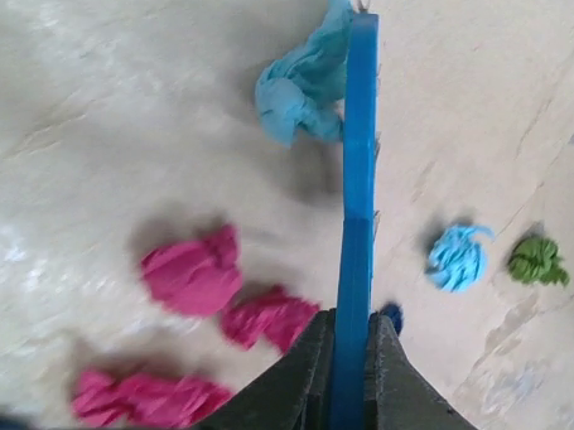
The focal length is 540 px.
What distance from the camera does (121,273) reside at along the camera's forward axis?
22.1cm

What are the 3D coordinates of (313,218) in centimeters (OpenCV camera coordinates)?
(1.3, 0.2, 25.5)

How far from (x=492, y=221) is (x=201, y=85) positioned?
0.658 feet

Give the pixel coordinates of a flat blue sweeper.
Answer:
(356, 180)

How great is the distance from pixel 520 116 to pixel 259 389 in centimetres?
26.4

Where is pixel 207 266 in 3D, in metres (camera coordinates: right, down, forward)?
(-0.029, 0.020, 0.215)

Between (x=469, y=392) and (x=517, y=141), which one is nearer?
(x=517, y=141)

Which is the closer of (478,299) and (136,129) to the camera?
(136,129)

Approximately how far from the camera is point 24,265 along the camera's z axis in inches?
8.01

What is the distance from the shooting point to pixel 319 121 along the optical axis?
210 mm

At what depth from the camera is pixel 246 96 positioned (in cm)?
21.8

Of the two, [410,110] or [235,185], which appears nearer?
[235,185]

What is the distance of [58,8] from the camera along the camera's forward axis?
0.593ft

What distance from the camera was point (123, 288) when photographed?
8.79 inches

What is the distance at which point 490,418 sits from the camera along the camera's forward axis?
41.2 centimetres

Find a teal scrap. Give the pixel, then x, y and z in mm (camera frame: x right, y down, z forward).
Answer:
(299, 85), at (6, -49, 209)

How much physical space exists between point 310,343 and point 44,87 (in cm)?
12.6

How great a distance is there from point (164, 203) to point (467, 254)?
16.7cm

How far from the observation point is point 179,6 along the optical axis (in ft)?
0.64
